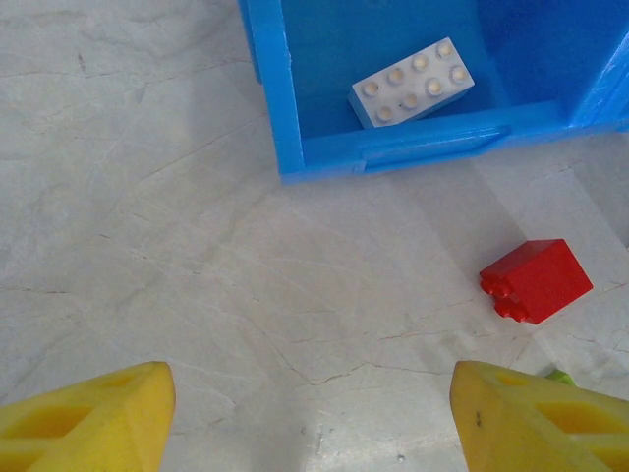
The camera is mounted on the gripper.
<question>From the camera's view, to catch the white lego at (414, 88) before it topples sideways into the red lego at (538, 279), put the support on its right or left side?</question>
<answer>right</answer>
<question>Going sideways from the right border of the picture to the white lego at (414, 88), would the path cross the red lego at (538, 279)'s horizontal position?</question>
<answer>yes</answer>
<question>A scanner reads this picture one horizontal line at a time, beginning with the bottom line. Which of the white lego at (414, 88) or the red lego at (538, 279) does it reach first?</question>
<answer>the red lego</answer>
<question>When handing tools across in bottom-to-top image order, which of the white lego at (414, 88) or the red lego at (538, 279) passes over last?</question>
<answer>the white lego</answer>
